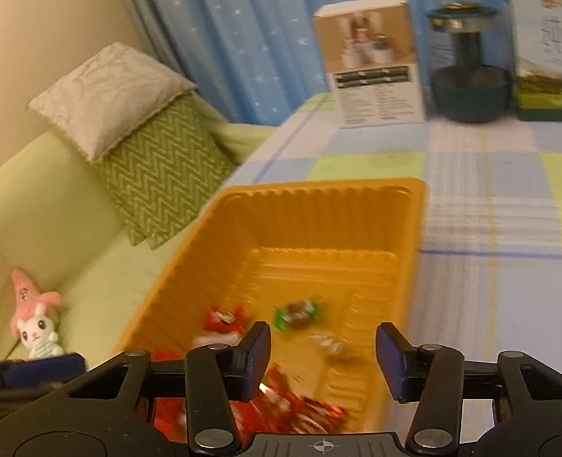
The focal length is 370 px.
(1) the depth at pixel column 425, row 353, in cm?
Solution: 9.0 cm
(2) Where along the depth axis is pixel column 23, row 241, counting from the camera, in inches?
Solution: 39.5 in
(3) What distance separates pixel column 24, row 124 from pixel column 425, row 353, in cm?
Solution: 143.1 cm
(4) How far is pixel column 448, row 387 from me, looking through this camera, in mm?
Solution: 69 mm
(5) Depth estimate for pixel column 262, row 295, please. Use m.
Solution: 0.349 m
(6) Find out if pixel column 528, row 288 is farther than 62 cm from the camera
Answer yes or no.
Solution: no
